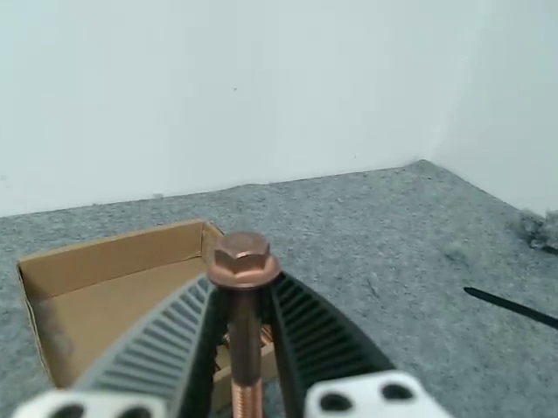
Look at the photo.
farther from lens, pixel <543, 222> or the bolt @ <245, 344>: pixel <543, 222>
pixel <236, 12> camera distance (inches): 16.7
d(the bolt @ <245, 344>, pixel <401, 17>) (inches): 21.5
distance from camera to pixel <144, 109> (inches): 16.9
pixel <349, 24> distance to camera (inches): 20.0
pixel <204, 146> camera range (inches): 19.5
